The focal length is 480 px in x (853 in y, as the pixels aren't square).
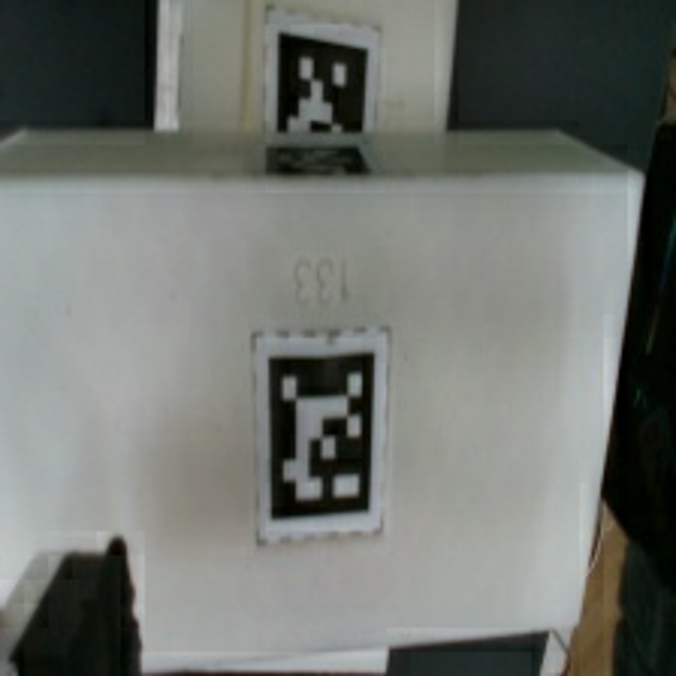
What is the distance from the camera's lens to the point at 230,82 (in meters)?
0.104

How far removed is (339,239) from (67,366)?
0.046m

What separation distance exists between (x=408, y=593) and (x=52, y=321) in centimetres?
7.1

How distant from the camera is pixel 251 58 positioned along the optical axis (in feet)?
0.339

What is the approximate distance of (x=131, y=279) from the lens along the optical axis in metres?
0.077

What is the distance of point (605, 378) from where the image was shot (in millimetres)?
95

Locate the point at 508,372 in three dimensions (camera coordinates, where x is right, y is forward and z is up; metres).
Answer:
(0.032, 0.092, -0.004)

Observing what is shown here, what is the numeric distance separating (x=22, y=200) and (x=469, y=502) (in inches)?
3.29

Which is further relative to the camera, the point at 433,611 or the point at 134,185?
the point at 433,611

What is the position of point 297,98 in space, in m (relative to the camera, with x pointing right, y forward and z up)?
(-0.010, 0.106, 0.029)

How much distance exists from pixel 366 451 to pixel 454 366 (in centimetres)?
1.9

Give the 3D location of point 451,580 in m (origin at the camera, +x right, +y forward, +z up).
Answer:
(0.023, 0.099, -0.029)

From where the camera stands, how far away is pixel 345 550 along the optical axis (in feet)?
0.306

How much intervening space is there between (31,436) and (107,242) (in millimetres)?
23

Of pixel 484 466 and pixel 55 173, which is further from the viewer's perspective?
pixel 484 466

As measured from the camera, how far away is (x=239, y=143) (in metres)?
0.097

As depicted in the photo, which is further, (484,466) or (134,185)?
(484,466)

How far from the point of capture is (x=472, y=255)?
0.281 ft

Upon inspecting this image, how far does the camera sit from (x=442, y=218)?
83mm

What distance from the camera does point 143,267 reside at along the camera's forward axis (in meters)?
0.077

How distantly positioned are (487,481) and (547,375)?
17 mm
